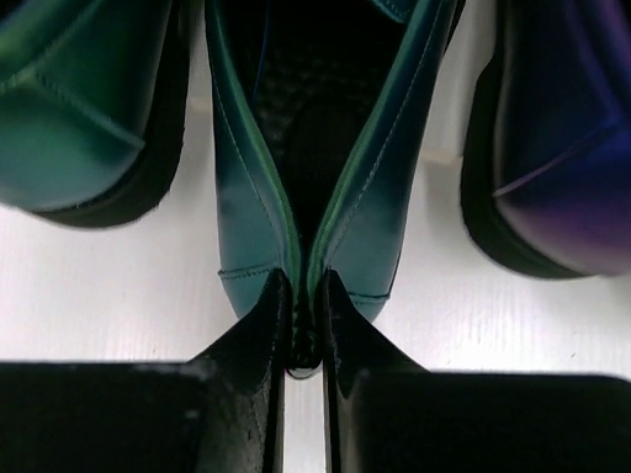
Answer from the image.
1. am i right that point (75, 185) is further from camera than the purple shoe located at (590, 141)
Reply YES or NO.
YES
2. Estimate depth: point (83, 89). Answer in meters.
Looks like 0.137m.
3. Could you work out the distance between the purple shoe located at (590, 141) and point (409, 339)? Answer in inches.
Estimated: 6.3in.
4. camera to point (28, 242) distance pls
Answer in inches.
The depth is 10.7in.
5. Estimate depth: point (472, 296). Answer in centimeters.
That's 26.6cm.
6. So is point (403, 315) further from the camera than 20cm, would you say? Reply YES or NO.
YES
